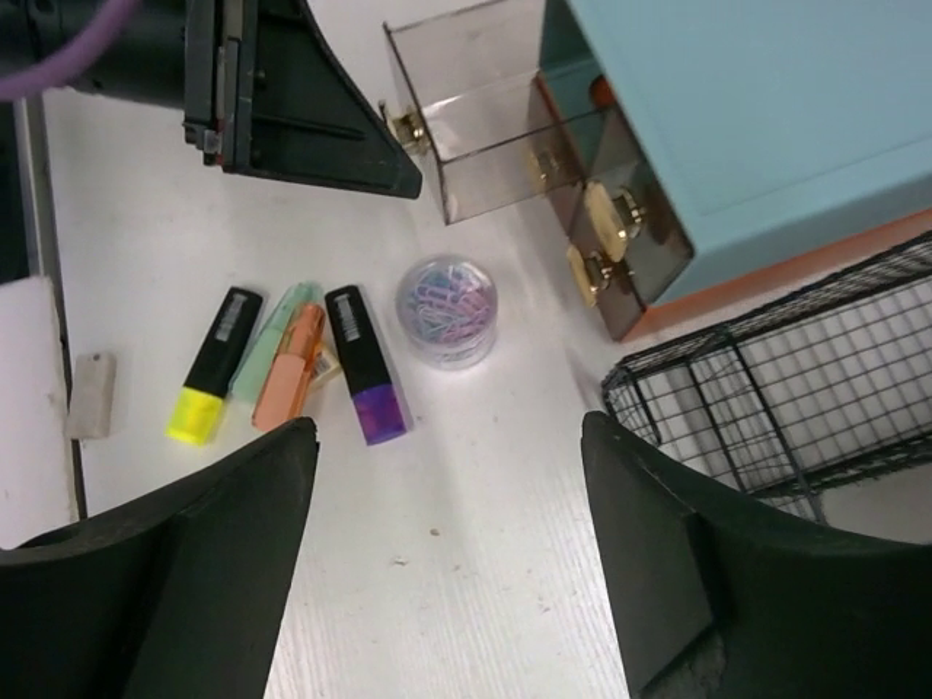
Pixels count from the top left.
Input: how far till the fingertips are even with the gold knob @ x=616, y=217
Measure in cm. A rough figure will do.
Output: 14 centimeters
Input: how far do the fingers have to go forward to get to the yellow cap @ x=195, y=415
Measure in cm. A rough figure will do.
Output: 12 centimeters
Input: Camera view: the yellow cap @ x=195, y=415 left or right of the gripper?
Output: Left
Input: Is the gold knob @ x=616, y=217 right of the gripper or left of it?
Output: Right
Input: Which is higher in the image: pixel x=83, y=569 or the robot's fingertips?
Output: The robot's fingertips
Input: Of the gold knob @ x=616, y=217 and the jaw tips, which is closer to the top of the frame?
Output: The gold knob @ x=616, y=217
